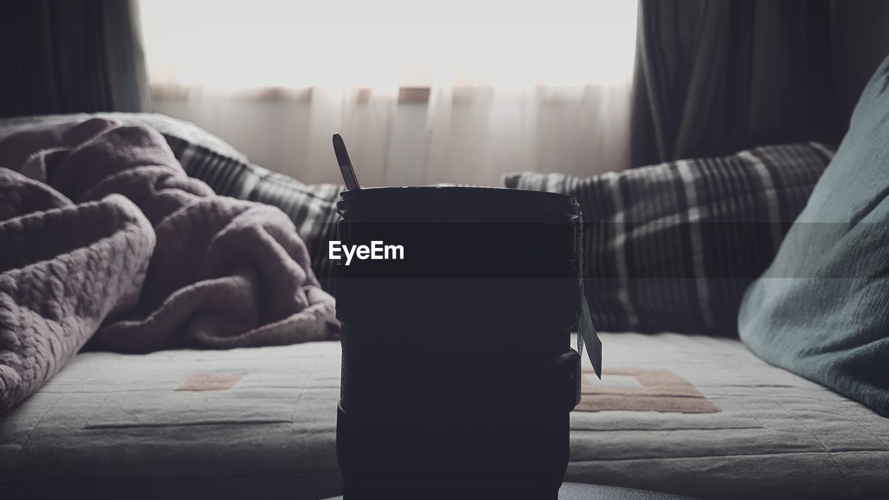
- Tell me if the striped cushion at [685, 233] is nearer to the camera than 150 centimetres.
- yes
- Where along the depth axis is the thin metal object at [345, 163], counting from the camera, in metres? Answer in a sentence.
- From the viewpoint of this photo, the thin metal object at [345, 163] is 0.295 metres away.
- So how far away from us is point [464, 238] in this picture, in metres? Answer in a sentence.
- Point [464, 238] is at a depth of 0.278 metres.
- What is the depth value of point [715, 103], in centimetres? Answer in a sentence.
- Seen from the camera, point [715, 103] lies at a depth of 117.8 centimetres.
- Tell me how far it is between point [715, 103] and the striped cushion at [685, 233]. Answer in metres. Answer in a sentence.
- The vector from point [715, 103] to the striped cushion at [685, 233] has a length of 0.428 metres.
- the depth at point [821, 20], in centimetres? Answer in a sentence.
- Point [821, 20] is at a depth of 117.0 centimetres.
